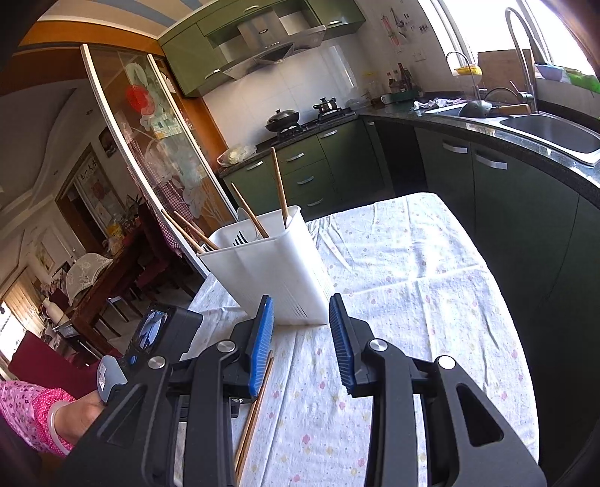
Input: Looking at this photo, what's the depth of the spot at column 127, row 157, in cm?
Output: I'd estimate 88.0 cm.
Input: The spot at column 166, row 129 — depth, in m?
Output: 1.298 m from the camera.
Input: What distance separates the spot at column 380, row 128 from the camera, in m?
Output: Somewhere near 1.289 m.
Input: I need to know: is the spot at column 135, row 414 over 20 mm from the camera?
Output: yes
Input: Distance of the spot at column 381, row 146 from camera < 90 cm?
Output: no
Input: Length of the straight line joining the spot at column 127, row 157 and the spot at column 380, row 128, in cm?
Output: Around 149.8 cm, point to point.
